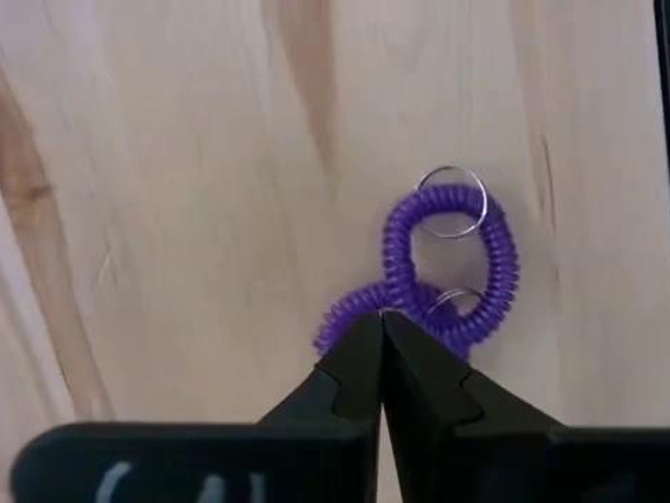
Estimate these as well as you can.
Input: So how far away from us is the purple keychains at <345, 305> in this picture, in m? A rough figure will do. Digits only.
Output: 0.16
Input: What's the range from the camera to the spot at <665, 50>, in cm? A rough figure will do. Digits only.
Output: 16
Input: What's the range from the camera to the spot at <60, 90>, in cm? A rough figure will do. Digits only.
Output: 15
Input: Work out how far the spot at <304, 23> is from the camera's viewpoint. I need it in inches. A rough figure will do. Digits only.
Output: 6
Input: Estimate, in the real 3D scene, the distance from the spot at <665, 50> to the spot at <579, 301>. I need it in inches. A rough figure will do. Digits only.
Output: 4
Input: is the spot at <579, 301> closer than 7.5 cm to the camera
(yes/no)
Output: no
